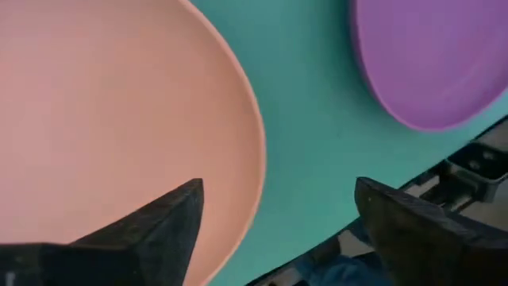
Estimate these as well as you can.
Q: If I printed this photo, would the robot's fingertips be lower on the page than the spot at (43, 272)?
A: No.
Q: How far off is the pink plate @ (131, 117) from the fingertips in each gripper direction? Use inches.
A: Left by 2.9 in, up by 1.0 in and forward by 1.1 in.
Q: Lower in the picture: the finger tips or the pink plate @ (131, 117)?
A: The finger tips.
